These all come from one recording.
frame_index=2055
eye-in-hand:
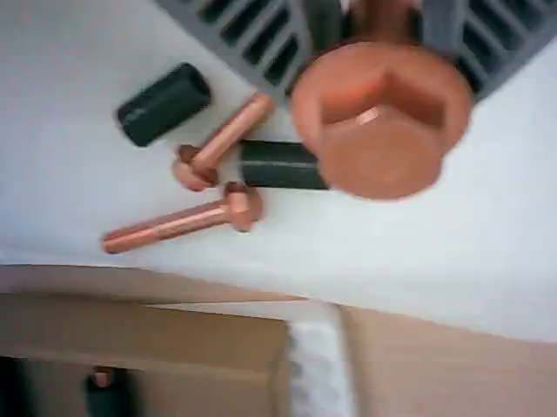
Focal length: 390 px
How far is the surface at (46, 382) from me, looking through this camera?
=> 24.7 cm
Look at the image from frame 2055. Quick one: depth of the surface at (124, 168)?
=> 24.2 cm
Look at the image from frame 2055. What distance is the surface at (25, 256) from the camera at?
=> 26.4 cm
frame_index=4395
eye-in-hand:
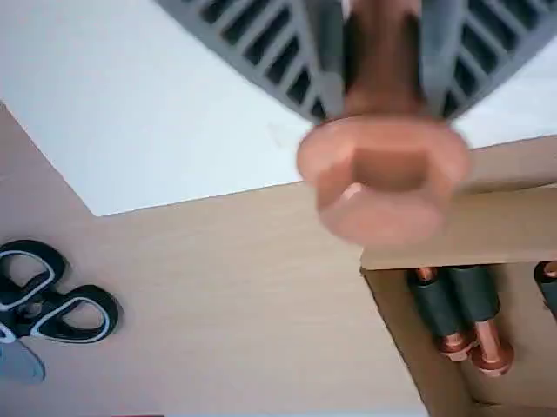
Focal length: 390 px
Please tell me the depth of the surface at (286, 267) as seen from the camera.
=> 30.5 cm
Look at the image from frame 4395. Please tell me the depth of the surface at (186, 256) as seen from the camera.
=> 32.6 cm
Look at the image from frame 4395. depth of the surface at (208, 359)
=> 38.2 cm
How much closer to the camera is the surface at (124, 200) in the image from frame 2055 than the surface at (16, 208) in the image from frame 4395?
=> 9.7 cm
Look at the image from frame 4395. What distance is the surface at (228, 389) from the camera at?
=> 39.9 cm
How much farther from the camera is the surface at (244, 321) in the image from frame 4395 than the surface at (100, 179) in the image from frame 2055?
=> 9.8 cm
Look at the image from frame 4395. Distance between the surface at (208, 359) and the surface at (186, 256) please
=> 12.0 cm
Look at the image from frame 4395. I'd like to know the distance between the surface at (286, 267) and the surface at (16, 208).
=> 24.1 cm
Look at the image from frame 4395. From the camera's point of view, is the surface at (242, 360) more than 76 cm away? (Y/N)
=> N
